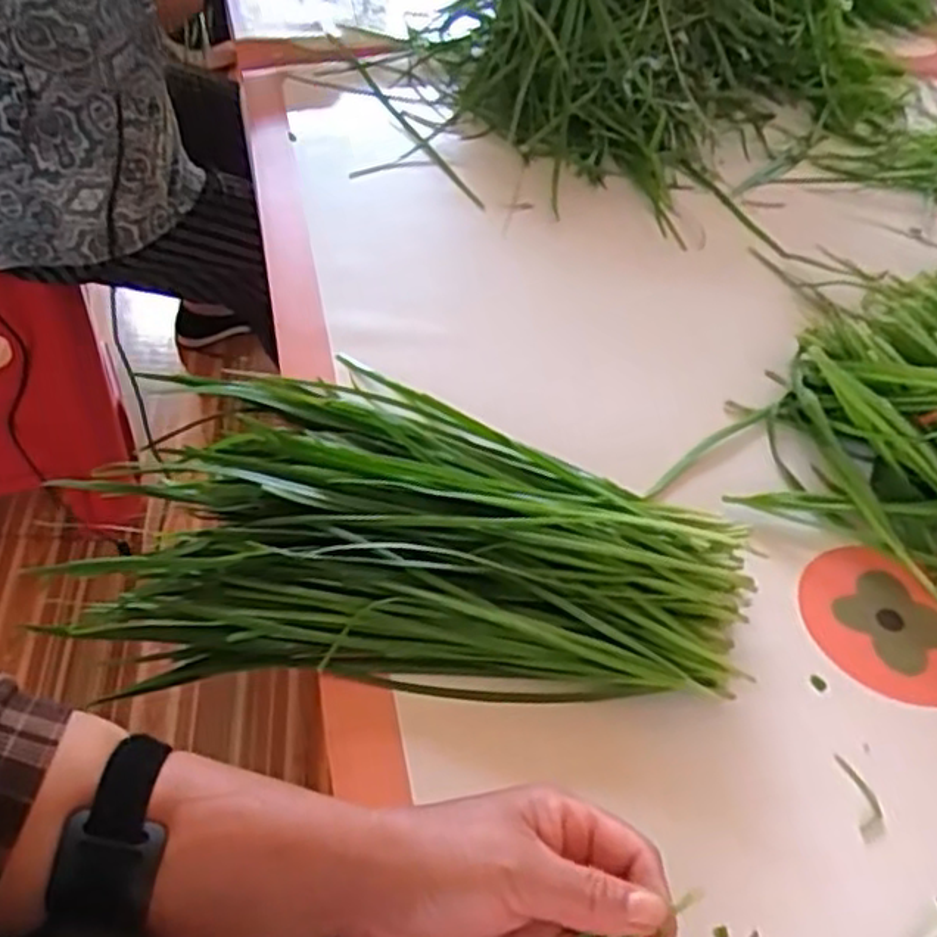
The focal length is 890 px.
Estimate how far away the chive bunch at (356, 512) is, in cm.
46.7
